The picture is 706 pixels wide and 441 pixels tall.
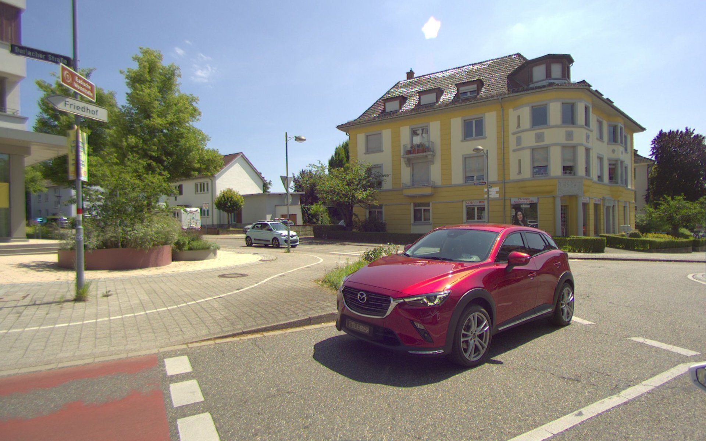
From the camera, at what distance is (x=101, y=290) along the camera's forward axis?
694 cm

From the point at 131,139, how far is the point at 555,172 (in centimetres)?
2862

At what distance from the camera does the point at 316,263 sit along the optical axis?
38.4 ft

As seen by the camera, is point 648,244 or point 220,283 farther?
point 648,244

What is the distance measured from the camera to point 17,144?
1535 cm

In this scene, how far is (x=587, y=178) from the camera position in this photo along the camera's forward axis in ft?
89.9

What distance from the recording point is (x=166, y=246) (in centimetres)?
1185

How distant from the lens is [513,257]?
4.91 meters

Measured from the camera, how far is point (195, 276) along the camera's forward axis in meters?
8.84

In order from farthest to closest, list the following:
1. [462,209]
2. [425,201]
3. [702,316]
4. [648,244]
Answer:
[425,201] → [462,209] → [648,244] → [702,316]

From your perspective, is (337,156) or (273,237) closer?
(273,237)

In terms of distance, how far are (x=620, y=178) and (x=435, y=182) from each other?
18.0 metres

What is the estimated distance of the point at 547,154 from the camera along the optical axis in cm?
2614

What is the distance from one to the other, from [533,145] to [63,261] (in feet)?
90.7

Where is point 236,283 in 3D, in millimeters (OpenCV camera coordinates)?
(-2671, 1307, 8087)

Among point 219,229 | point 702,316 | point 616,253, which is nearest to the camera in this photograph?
point 702,316

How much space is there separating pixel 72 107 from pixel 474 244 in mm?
7336

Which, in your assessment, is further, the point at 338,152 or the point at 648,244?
the point at 338,152

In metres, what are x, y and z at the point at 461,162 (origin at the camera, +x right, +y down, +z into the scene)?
(8.75, -4.85, 29.89)

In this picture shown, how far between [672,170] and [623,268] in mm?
42909

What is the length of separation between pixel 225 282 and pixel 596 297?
315 inches

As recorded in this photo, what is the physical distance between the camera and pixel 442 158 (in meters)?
30.6

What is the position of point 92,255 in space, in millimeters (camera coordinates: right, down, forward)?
(-7351, 861, 10124)
